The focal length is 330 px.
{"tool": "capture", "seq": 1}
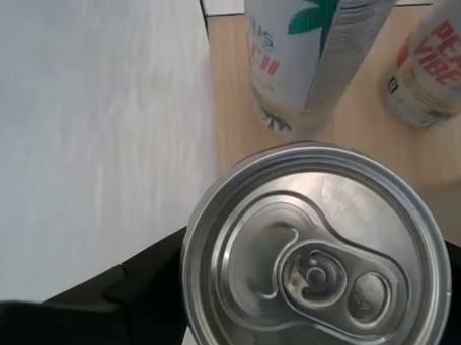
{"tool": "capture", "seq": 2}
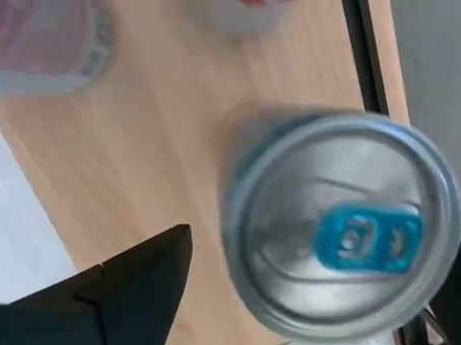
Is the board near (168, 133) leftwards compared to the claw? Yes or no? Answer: Yes
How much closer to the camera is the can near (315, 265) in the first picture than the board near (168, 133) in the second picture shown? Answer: 15 cm
